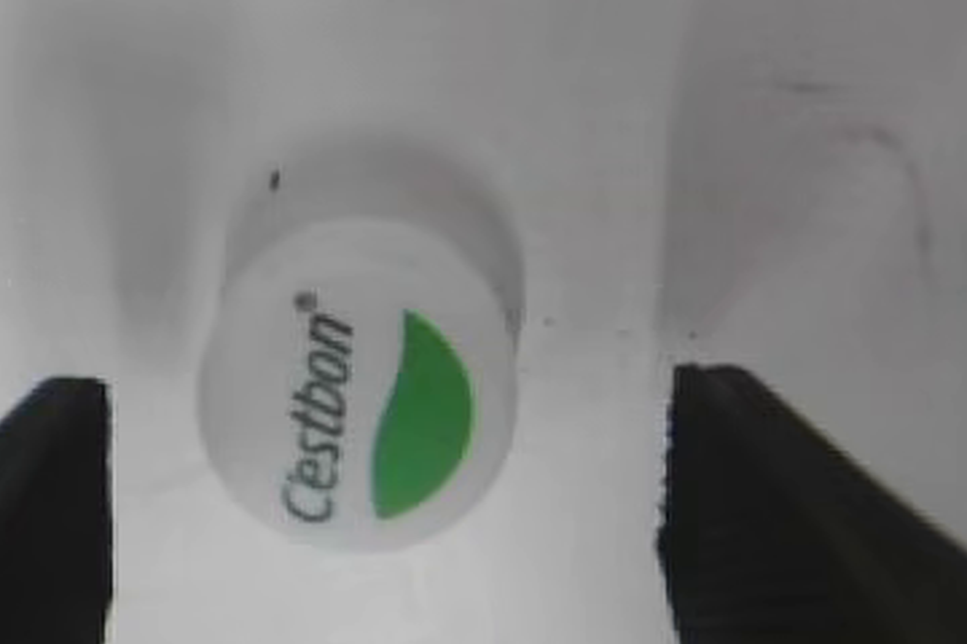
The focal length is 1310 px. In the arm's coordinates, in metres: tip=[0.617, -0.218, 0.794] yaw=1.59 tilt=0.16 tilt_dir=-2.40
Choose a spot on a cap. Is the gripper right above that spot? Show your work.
Cap: at (358, 368)
Spot straight below the gripper: (395, 445)
Error right in the picture ≈ -0.003 m
Error up in the picture ≈ 0.007 m
Picture right, in the arm's axes = (cos(yaw), sin(yaw)) = (cos(1.59), sin(1.59)) = (-0.019, 1.000)
Picture up, in the arm's axes = (-sin(yaw), cos(yaw)) = (-1.000, -0.019)
Move = error right × picture right + error up × picture up = -0.003 × (-0.019, 1.000) + 0.007 × (-1.000, -0.019) = (-0.007, -0.003) m
New position = tip + move = (0.617, -0.218) + (-0.007, -0.003) = (0.610, -0.221) m
Length of the move = √((-0.007)² + (-0.003)²) = 0.008 m
Lined up (within 0.02 m)? 0.008 < 0.02, so yes
